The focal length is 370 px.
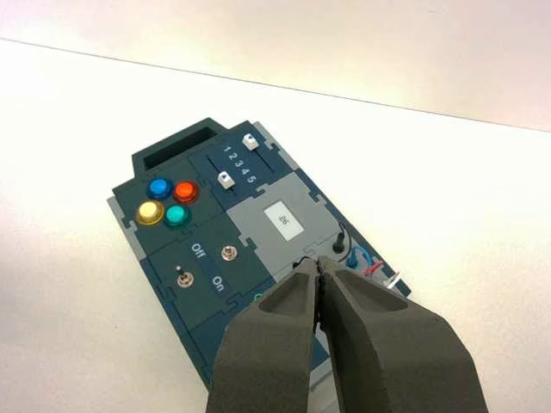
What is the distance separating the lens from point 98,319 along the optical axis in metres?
0.468

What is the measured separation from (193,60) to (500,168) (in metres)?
0.559

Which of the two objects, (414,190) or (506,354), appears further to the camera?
(414,190)

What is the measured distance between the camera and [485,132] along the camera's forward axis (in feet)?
1.924

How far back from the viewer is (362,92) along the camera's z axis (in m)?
0.630

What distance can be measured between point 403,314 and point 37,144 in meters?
0.700

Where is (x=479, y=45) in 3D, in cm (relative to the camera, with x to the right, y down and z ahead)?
(29.4, -23.3, 50.5)

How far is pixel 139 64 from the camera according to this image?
0.716 m

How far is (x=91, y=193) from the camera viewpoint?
1.862 feet

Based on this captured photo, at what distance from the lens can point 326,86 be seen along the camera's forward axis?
0.643 meters

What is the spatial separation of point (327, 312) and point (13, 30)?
0.907m

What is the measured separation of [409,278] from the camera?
0.467m

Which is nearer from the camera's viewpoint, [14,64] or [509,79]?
[509,79]

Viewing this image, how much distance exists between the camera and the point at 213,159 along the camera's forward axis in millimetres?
474

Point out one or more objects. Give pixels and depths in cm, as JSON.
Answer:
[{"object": "small display", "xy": [282, 220], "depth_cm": 42.6}, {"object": "box", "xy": [263, 249], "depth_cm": 40.9}]

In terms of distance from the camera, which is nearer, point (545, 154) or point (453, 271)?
point (453, 271)

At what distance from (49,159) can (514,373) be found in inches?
28.35

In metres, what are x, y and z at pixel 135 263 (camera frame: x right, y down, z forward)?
(-0.187, 0.077, 0.503)
